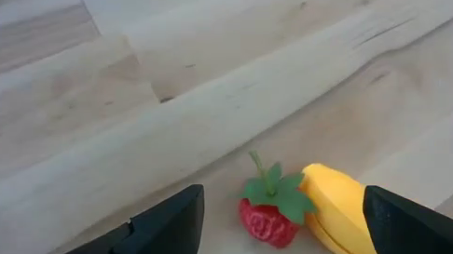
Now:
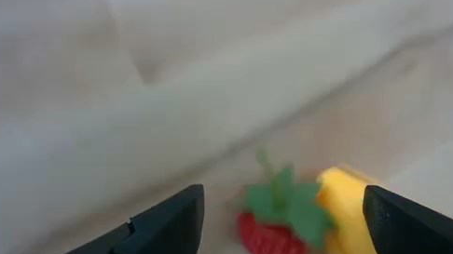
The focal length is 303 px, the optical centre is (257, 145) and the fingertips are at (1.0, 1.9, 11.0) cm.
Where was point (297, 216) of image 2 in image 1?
[284, 201]
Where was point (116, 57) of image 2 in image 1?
[137, 83]
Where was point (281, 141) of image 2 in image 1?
[274, 144]
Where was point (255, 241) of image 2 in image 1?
[253, 222]
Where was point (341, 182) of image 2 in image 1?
[321, 174]
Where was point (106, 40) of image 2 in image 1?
[129, 70]
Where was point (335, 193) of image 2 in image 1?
[316, 182]
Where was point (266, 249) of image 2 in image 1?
[261, 229]
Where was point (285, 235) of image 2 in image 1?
[277, 217]
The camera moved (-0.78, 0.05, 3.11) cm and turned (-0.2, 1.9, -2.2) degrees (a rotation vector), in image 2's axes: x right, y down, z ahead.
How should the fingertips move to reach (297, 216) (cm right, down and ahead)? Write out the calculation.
Match in image 1: (284, 201)
Lens distortion: small
Corrected for the turn = (284, 201) rotated by (0.2, -1.9, 2.2) degrees = (272, 201)
Parallax in x = 272 - 297 = -25 px
Pixels from centre = 272 - 257 = 15 px
Depth = (focal length * move right - pixels from centre * move ahead) / parallax = (303 * (-0.78) - 15 * 3.11) / (-25) = (-236.34 - 46.65) / (-25) = -282.99 / (-25) = 11.3 cm
Right of the camera = (x - centre x) * depth / focal length = (297 - 257) * 11.3 / 303 = 1.5 cm
Down from the camera = (y - centre y) * depth / focal length = (216 - 145) * 11.3 / 303 = 2.6 cm
From the fingertips = (right, down, depth) - fingertips = (1.5, 2.6, 11.3) - (1.0, 1.9, 11.0) = (0.5, 0.7, 0.3) cm
Would the fingertips close on that exact spot? yes
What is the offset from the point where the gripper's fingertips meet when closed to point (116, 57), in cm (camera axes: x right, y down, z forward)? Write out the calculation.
Match in image 1: (137, 83)
Lens distortion: small
Corrected for the turn = (137, 83) rotated by (0.2, -1.9, 2.2) degrees = (128, 76)
Parallax in y = 76 - 57 = 19 px
Pixels from centre = 76 - 145 = -69 px
Depth = (focal length * move down - pixels from centre * move ahead) / parallax = (303 * 0.05 - (-69) * 3.11) / 19 = (15.15 - (-214.59)) / 19 = 229.74 / 19 = 12.1 cm
Right of the camera = (x - centre x) * depth / focal length = (116 - 257) * 12.1 / 303 = -5.6 cm
Down from the camera = (y - centre y) * depth / focal length = (57 - 145) * 12.1 / 303 = -3.5 cm
From the fingertips = (right, down, depth) - fingertips = (-5.6, -3.5, 12.1) - (1.0, 1.9, 11.0) = (-6.6, -5.4, 1.1) cm
Would the fingertips close on that exact spot? no
